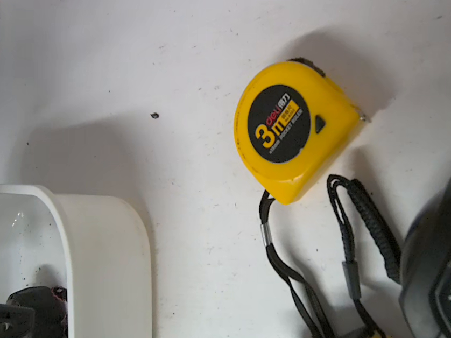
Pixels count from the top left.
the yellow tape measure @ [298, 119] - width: 57 mm.
